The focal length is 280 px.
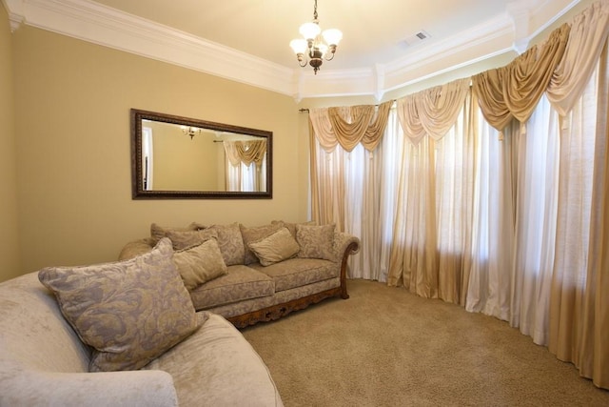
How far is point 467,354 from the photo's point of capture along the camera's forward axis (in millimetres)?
2129

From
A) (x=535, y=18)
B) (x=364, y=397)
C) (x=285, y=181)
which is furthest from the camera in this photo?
(x=285, y=181)

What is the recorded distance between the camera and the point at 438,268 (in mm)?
3277

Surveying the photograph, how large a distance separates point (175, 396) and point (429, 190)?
323 centimetres

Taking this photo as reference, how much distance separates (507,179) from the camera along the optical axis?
8.63 ft

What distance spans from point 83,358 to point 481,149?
351 cm

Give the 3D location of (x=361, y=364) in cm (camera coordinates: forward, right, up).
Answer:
(201, 41, -117)

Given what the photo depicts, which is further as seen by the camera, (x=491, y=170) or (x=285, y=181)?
(x=285, y=181)

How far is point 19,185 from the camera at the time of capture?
236 centimetres

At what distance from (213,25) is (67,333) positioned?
2.97m

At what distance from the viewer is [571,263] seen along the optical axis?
1.97m

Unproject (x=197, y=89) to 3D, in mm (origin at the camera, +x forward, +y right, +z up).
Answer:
(3229, -1257, 1341)

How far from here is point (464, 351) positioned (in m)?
2.17

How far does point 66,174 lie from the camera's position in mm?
2529

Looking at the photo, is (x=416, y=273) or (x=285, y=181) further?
(x=285, y=181)

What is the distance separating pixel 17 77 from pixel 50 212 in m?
1.16

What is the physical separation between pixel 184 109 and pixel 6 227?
1.87 m

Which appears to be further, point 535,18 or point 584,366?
point 535,18

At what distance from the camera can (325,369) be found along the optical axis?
1.95 m

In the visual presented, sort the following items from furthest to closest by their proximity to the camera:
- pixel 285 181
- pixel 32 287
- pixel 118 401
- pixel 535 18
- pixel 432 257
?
pixel 285 181
pixel 432 257
pixel 535 18
pixel 32 287
pixel 118 401

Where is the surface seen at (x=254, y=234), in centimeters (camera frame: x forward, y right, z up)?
(321, -58, -36)

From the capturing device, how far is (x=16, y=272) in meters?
2.29

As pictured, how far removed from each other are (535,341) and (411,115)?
2587 millimetres
